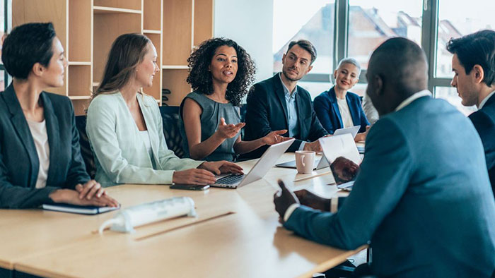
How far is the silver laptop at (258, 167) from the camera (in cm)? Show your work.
Edges: (214, 186), (294, 138)
Physical span ≈ 39.5 cm
Span in pixels = √((294 - 214)² + (186 - 138)²) = 93 px
Focal length ≈ 590 px
Depth = focal length · physical span / span in pixels = 590 · 39.5 / 93 = 250.6 cm
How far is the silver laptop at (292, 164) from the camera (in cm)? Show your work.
Edges: (275, 166), (326, 159)
Physical span ≈ 26.3 cm
Span in pixels = √((326 - 275)² + (166 - 159)²) = 51 px
Depth = focal length · physical span / span in pixels = 590 · 26.3 / 51 = 304.3 cm
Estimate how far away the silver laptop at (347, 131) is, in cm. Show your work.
Edges: (333, 134), (358, 131)
Physical span ≈ 15.2 cm
Span in pixels = √((358 - 333)² + (134 - 131)²) = 25 px
Depth = focal length · physical span / span in pixels = 590 · 15.2 / 25 = 358.7 cm
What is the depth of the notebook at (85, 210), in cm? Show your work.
Edges: (41, 206), (118, 209)
Physical span ≈ 25.1 cm
Span in pixels = √((118 - 41)² + (209 - 206)²) = 77 px
Depth = focal length · physical span / span in pixels = 590 · 25.1 / 77 = 192.3 cm
